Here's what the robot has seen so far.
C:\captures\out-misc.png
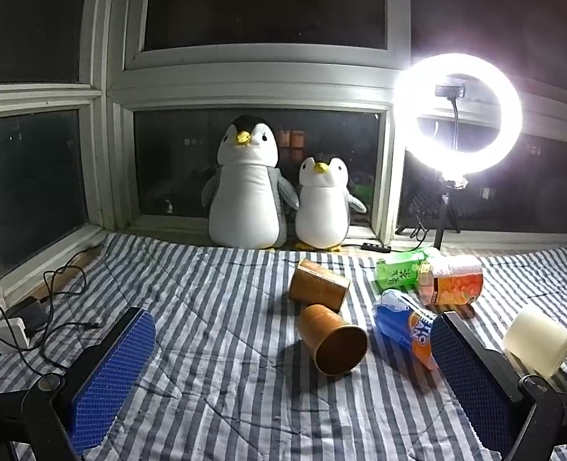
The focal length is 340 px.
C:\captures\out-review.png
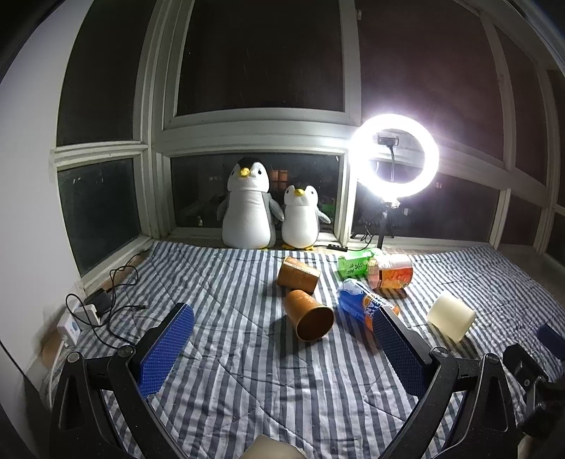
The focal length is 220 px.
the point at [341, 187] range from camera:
729 mm.
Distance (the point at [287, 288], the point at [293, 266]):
64 mm.
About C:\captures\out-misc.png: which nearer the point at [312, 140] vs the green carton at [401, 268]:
The green carton at [401, 268].
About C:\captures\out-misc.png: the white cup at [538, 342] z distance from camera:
339 mm.
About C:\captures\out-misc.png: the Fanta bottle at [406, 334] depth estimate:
413 mm.
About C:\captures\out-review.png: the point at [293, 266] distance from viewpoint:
478 mm.
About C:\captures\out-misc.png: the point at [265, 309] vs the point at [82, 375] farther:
The point at [265, 309].
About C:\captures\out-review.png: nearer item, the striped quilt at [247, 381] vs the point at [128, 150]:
The striped quilt at [247, 381].
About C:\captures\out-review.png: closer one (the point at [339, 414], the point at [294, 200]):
The point at [339, 414].
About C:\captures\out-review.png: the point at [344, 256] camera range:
548 mm.
